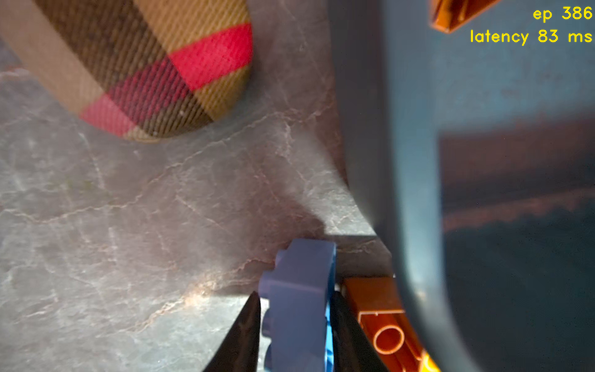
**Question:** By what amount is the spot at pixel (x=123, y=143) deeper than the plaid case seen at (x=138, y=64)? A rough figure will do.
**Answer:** 0.03 m.

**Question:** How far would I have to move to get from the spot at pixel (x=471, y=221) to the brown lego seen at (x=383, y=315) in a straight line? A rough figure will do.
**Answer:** 0.06 m.

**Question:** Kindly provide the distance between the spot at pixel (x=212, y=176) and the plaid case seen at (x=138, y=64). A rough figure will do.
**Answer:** 0.05 m.

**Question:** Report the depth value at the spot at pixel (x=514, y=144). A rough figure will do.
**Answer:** 0.09 m.

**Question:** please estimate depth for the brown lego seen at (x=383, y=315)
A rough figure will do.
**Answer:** 0.09 m.

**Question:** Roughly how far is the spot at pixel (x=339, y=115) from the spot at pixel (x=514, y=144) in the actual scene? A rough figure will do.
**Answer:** 0.08 m.

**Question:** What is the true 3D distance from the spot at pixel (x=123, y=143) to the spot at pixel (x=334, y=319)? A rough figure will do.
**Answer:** 0.11 m.

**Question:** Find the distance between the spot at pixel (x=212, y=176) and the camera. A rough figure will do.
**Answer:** 0.09 m.

